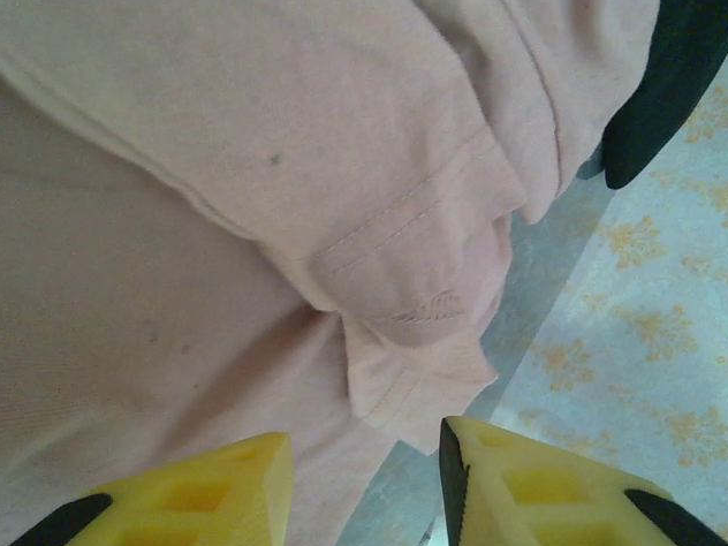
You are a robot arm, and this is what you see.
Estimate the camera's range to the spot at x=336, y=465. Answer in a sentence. That's 17.9 centimeters.
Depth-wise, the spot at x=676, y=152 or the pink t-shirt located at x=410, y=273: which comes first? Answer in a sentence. The closer one is the pink t-shirt located at x=410, y=273.
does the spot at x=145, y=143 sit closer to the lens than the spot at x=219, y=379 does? Yes.
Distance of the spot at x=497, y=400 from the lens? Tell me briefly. 45.7 centimeters.
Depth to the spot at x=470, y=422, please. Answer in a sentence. The depth is 8.9 centimeters.
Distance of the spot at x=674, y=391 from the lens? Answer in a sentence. Its depth is about 40.8 centimeters.
